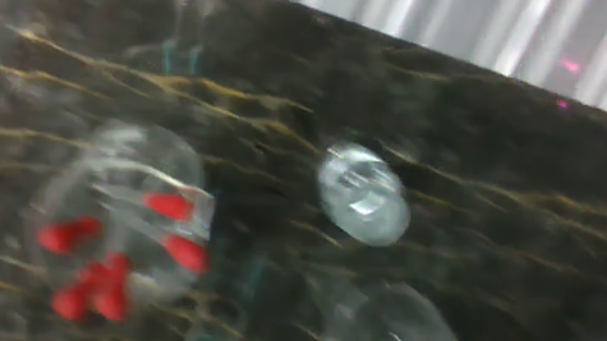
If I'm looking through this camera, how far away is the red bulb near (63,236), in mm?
About 473 mm
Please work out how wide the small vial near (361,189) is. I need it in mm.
About 53 mm
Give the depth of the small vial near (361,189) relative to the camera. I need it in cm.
About 47.7 cm
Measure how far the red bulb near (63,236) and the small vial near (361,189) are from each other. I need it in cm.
About 20.8 cm
